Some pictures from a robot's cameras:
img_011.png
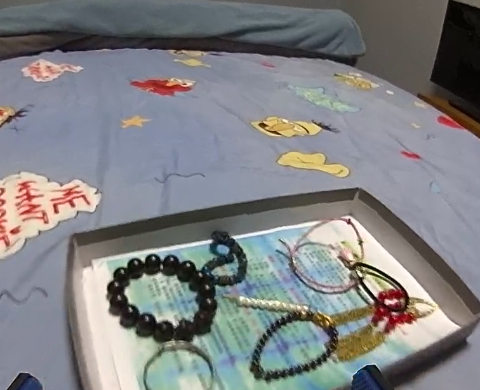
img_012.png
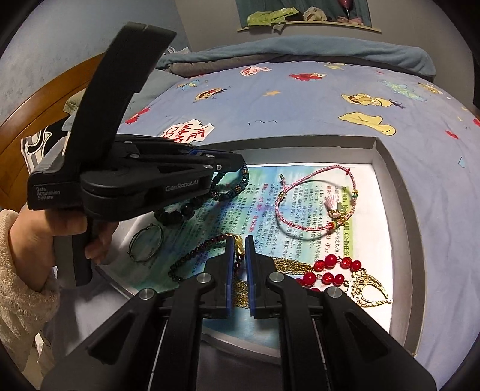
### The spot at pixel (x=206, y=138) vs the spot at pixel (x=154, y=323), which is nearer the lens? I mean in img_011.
The spot at pixel (x=154, y=323)

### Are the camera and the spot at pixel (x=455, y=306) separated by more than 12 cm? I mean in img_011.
Yes

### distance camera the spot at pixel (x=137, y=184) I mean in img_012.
8 cm

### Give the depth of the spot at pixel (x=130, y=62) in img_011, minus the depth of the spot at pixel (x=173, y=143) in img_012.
75 cm

